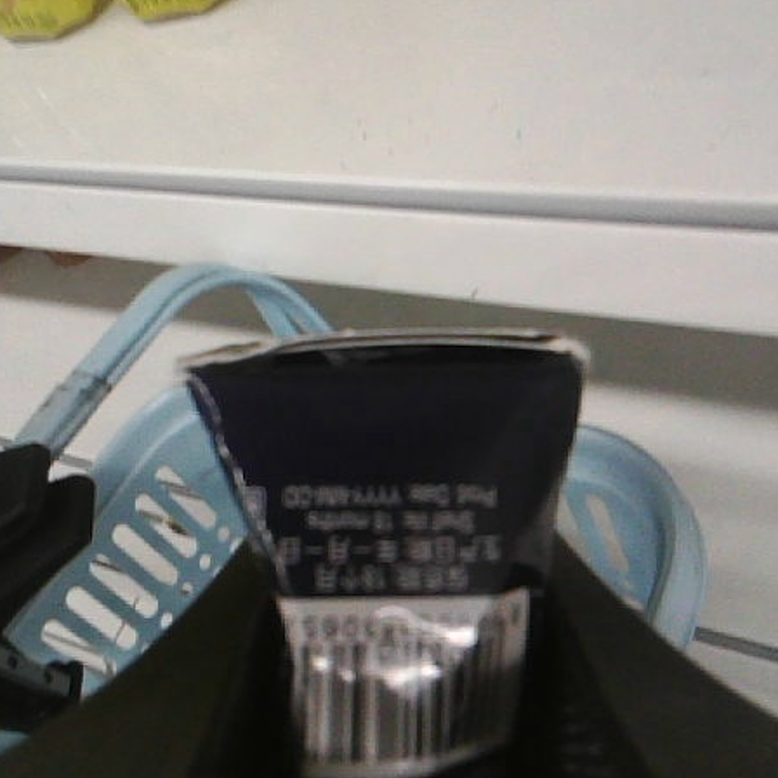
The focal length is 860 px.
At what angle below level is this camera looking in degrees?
50

